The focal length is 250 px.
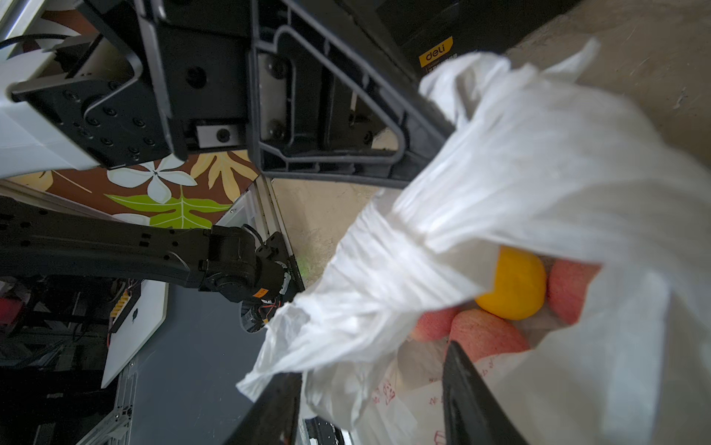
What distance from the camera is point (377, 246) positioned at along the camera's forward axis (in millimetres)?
71

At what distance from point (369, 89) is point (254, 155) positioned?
61mm

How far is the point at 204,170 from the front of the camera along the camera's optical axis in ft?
1.893

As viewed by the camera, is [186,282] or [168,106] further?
[186,282]

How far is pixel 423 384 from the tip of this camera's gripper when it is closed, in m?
0.029

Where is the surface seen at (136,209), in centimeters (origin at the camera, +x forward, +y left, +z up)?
(56.1, 49.0, 2.5)

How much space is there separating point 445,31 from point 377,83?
35.9cm

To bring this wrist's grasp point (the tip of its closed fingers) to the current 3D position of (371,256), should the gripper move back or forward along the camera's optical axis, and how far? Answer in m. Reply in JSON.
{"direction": "back", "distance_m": 0.024}

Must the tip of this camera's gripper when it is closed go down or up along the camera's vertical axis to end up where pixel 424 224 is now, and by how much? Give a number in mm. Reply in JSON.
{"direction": "up", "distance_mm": 50}

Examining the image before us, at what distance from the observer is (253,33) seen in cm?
8.4

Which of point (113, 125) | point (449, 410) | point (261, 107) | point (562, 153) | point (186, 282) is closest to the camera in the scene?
point (562, 153)

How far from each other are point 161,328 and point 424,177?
0.783 meters

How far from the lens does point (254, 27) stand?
3.27 inches

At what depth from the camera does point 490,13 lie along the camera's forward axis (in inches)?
13.16

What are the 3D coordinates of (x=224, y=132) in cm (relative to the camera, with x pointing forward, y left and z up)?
(10.8, 5.6, 3.6)

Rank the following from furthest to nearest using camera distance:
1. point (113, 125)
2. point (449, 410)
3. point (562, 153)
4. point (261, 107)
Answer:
point (113, 125) → point (261, 107) → point (449, 410) → point (562, 153)

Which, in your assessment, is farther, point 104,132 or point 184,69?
point 104,132

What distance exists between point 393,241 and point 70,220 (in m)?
0.361

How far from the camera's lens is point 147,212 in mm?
575

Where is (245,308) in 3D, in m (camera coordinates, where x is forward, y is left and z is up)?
(0.449, 0.196, -0.146)

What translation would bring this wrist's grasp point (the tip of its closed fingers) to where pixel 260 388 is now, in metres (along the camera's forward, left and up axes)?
(0.004, 0.038, -0.011)

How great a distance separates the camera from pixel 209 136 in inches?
4.16

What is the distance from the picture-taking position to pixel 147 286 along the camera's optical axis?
694 mm

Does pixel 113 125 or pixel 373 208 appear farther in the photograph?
pixel 113 125

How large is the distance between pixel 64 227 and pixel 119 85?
0.685 ft

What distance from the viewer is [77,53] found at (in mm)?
156

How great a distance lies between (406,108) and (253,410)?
3.41 inches
